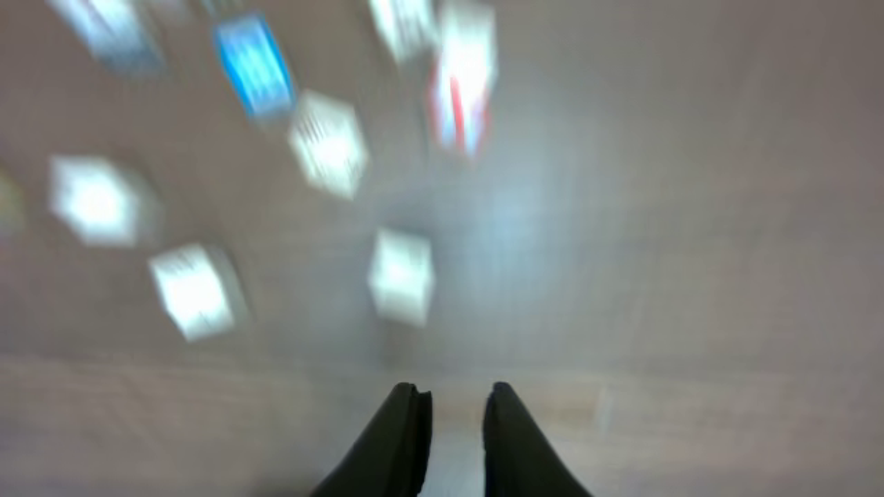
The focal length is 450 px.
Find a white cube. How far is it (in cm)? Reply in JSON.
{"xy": [401, 276], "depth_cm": 23.2}
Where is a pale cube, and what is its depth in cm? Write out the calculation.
Pixel: (102, 200)
Edge pixels: (50, 199), (158, 203)
Apparent span = sqrt((158 - 50)^2 + (203 - 199)^2) = 108 px
Real span: about 6.3 cm
Depth = focal length * real span / apparent span = 450 * 6.3 / 108 = 26.2 cm
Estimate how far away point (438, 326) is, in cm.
26.0
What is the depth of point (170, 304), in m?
0.258
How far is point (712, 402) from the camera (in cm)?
26.1
